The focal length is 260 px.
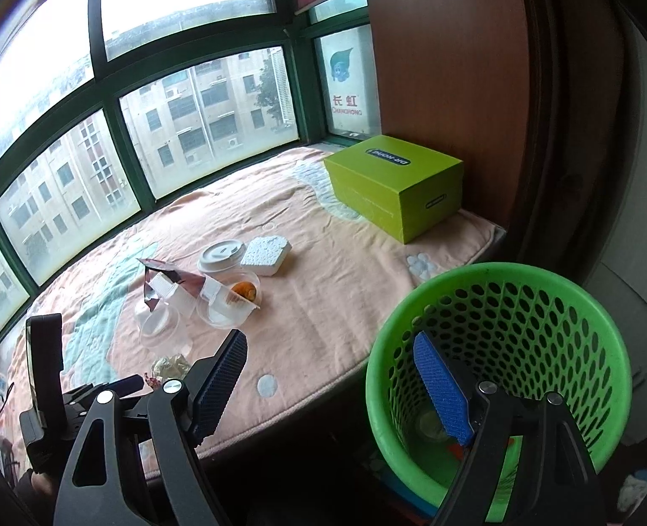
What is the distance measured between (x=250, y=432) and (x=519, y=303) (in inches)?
13.12

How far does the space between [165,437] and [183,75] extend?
0.878 meters

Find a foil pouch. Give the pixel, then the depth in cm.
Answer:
(191,281), 33.7 cm

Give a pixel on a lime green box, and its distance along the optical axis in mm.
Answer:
(396, 183), 320 mm

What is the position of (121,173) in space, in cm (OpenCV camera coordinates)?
(-62.7, -27.9, 58.7)

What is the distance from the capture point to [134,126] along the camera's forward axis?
0.541 meters

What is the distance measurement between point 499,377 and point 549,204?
47.6 centimetres

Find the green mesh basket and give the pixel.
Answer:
[497, 273]

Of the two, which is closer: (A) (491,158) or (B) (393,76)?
(A) (491,158)

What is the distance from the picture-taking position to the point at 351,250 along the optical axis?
370mm

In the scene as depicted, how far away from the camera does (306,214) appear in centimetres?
46.9

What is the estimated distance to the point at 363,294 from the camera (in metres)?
0.303

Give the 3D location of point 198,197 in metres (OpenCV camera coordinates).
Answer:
(-0.356, -0.185, 0.663)

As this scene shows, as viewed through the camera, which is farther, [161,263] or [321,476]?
[161,263]

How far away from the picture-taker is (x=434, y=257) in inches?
12.96

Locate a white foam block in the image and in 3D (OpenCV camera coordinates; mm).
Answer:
(265, 250), at (-83, -18, 366)

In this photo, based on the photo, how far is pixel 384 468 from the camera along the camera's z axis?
294mm

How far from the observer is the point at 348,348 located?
251 millimetres

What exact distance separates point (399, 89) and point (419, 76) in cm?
5.6

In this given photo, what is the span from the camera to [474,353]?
317mm

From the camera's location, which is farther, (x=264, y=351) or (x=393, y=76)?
(x=393, y=76)
